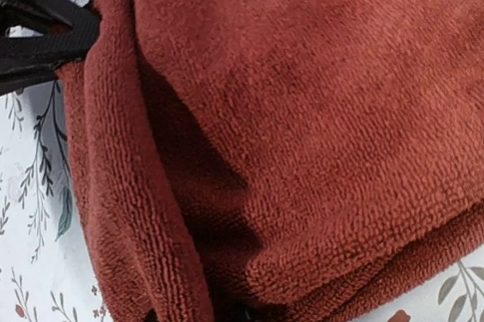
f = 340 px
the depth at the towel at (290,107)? 9.5 centimeters
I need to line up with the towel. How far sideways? 2.6 centimeters to the right
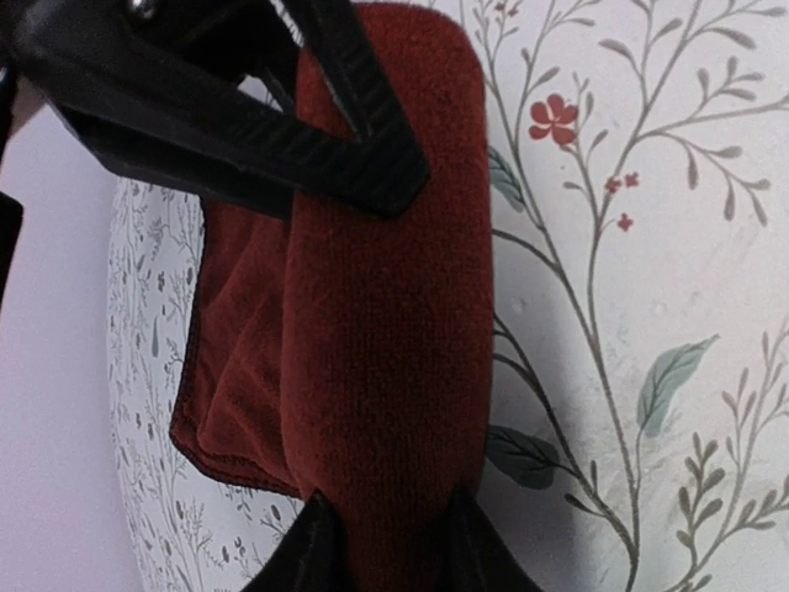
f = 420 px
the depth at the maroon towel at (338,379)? 8.0 centimeters
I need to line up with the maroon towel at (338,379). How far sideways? 1.1 centimeters to the left
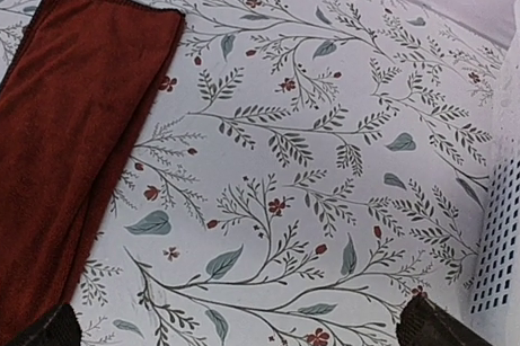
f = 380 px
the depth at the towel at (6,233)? 25.2 centimeters
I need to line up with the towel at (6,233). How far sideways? 17.7 centimeters to the left
